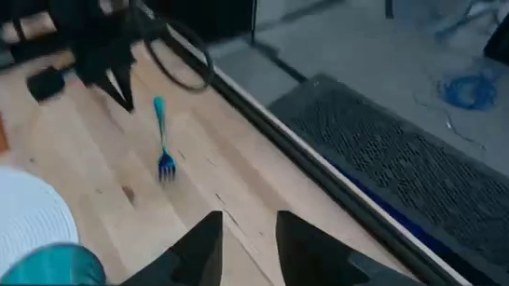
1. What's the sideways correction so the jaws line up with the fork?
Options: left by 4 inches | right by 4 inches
left by 4 inches
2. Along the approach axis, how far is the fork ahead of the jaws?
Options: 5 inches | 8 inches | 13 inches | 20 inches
13 inches
